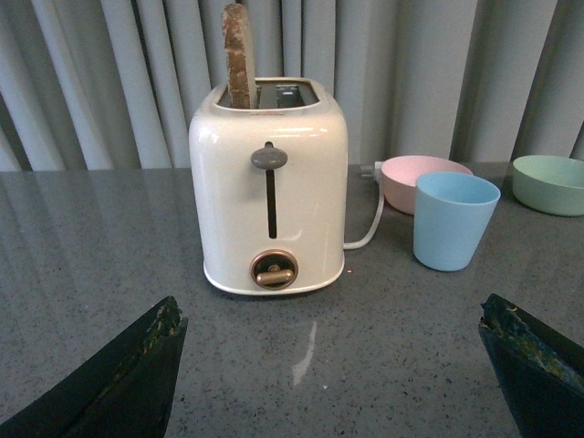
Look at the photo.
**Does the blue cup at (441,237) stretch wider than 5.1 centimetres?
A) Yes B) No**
A)

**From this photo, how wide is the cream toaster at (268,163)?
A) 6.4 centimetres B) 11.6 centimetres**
B)

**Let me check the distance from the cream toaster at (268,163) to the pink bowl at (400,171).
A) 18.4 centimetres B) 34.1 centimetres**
B)

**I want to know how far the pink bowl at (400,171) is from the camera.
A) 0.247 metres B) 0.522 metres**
B)

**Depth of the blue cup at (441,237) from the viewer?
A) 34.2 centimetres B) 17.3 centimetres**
A)

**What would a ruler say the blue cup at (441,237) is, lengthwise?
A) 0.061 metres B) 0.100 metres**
B)

